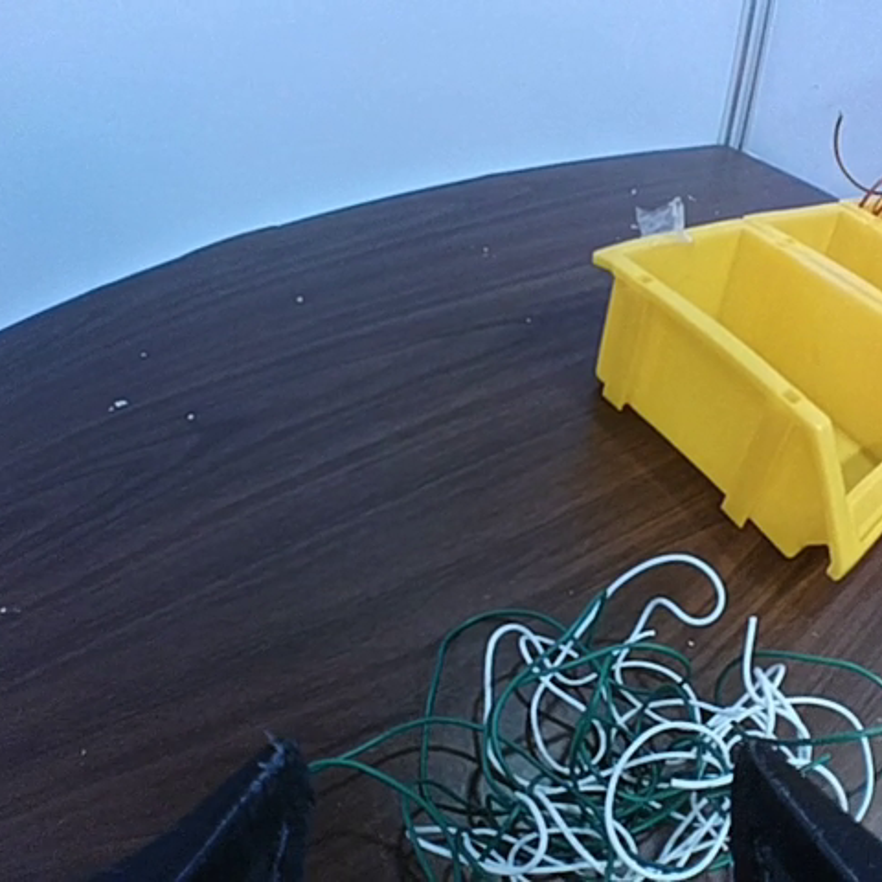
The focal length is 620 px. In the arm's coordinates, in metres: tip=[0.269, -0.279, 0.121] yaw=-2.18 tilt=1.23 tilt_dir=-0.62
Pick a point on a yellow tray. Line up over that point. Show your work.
Yellow tray: pixel (818, 359)
Going straight down, the gripper lands at: (498, 868)
Gap right in the picture ≈ 0.169 m
Gap up in the picture ≈ 0.238 m
Picture right, in the arm's axes = (cos(yaw), sin(yaw)) = (cos(-2.18), sin(-2.18)) = (-0.572, -0.820)
Picture up, in the arm's axes = (-sin(yaw), cos(yaw)) = (0.820, -0.572)
Move = gap right × picture right + gap up × picture up = 0.169 × (-0.572, -0.820) + 0.238 × (0.820, -0.572) = (0.098, -0.275) m
Goal = tip + move = (0.269, -0.279) + (0.098, -0.275) = (0.367, -0.554) m
Distance to move = √(0.098² + (-0.275)²) = 0.292 m
Lined up to begin with (within 0.02 m)? 0.292 ≥ 0.02, so no
